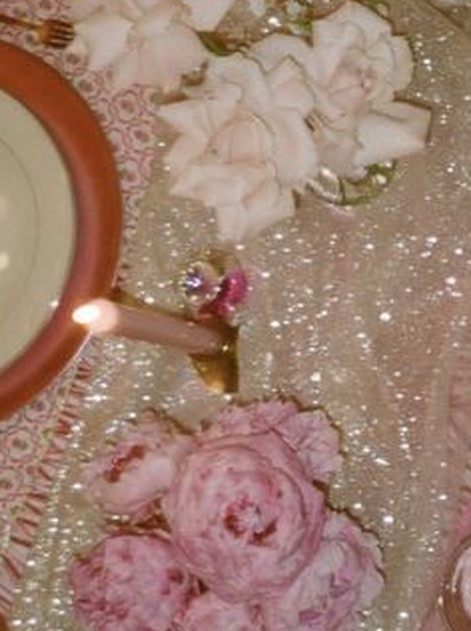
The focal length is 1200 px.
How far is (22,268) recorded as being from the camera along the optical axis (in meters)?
1.12

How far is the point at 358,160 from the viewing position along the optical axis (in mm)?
998

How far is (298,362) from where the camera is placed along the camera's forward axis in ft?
3.71

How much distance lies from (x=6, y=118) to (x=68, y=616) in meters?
0.47

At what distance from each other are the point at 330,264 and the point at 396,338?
93mm

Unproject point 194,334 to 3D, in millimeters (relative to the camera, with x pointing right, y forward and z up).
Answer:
(-36, 1067, -16)

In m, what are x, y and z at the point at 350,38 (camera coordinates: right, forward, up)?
(0.09, 0.94, 0.22)

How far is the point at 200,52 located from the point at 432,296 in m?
0.32

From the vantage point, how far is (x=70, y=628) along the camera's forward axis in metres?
1.16

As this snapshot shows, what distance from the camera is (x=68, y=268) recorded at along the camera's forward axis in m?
1.11

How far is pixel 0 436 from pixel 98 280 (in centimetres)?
18

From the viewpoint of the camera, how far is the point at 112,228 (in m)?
1.13

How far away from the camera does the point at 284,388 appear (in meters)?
1.13

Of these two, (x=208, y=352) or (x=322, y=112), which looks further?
(x=208, y=352)

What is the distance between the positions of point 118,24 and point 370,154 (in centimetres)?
23

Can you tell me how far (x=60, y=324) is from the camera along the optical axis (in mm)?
1120

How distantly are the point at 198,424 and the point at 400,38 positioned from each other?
0.41 metres

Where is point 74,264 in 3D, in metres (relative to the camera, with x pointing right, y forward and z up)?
(-0.15, 1.12, 0.05)

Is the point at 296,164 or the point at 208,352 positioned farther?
the point at 208,352

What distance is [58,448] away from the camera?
1173 millimetres

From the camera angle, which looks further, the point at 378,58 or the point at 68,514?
the point at 68,514
